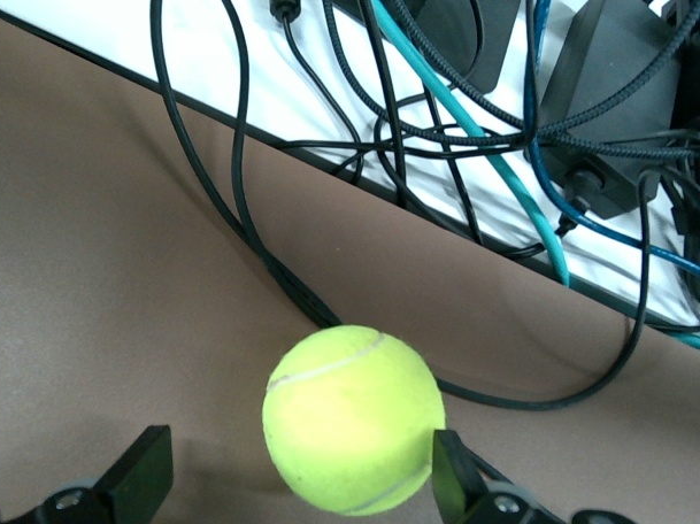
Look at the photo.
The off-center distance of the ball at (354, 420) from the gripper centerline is 17 millimetres to the right.
